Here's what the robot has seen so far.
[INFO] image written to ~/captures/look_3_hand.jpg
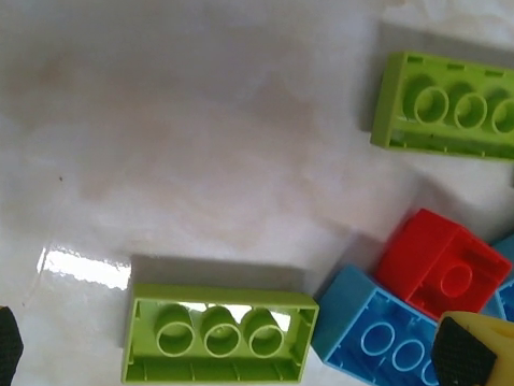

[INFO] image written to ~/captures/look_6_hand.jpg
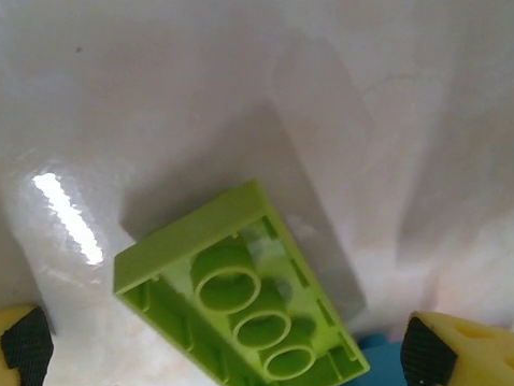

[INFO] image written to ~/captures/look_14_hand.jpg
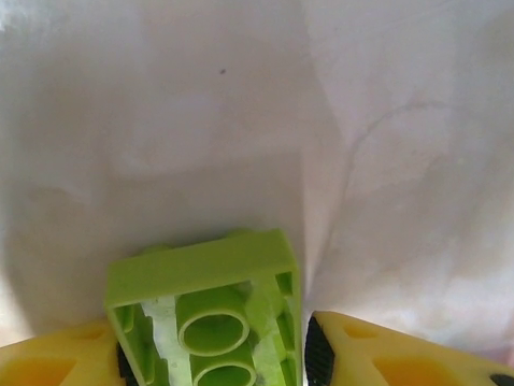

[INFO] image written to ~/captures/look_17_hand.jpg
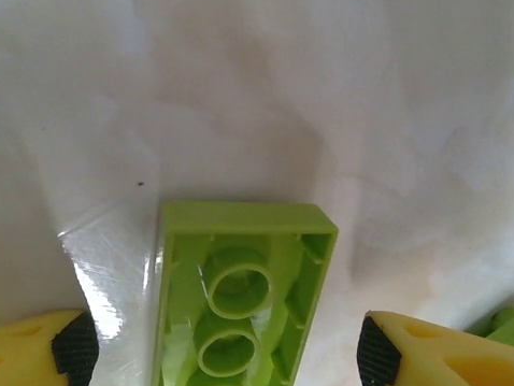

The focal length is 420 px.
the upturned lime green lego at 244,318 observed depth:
8.6 cm
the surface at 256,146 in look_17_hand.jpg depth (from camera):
8.2 cm
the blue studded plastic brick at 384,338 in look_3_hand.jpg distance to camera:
15.4 cm
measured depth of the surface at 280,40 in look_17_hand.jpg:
7.4 cm
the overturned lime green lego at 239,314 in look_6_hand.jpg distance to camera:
9.0 cm
